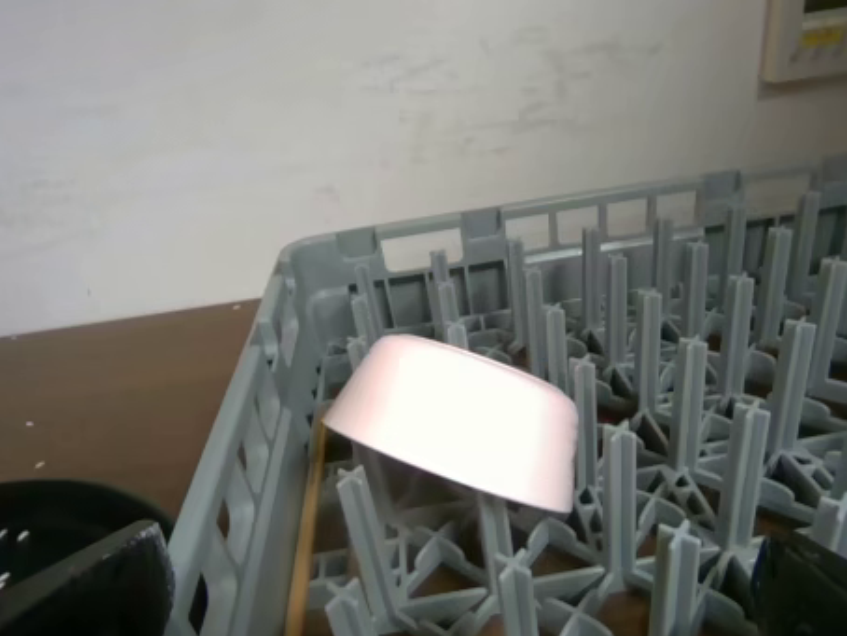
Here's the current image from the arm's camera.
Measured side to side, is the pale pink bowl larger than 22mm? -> yes
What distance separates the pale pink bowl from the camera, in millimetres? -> 236
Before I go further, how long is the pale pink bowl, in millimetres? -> 100
